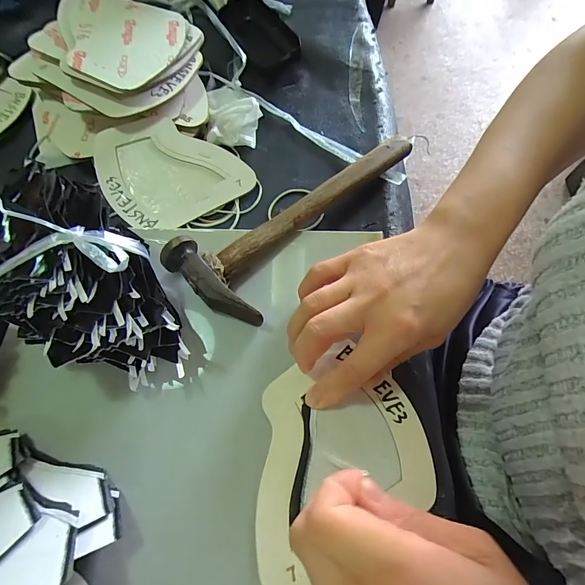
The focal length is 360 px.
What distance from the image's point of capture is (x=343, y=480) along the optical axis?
0.172 metres

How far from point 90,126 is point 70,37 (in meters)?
0.081

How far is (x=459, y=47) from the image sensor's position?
5.314 ft

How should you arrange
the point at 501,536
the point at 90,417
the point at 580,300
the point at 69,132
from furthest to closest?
the point at 69,132 → the point at 501,536 → the point at 90,417 → the point at 580,300

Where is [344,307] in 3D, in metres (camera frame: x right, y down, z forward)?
(0.031, 0.009, 0.217)

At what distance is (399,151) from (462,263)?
16.2 cm

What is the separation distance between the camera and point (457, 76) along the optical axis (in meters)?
1.526

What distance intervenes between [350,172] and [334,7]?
0.277 m

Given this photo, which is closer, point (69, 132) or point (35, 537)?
point (35, 537)

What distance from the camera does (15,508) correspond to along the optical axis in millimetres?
196

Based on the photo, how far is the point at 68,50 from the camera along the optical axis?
34.3cm

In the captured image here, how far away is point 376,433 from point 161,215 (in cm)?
25.7

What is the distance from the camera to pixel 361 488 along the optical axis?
17.2 cm

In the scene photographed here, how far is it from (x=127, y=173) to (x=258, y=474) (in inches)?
11.16

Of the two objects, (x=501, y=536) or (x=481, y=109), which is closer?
(x=501, y=536)

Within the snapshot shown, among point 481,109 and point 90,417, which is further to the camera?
point 481,109

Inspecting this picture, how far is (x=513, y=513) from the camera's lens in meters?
0.282

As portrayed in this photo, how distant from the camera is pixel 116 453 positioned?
9.34 inches

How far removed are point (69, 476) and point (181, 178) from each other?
9.92 inches

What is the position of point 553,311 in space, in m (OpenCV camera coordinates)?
(0.134, 0.010, 0.187)

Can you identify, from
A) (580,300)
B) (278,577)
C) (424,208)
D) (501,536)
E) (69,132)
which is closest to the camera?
(580,300)

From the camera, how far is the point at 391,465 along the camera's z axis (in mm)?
227

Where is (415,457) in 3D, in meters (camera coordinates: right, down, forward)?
(0.077, 0.104, 0.228)
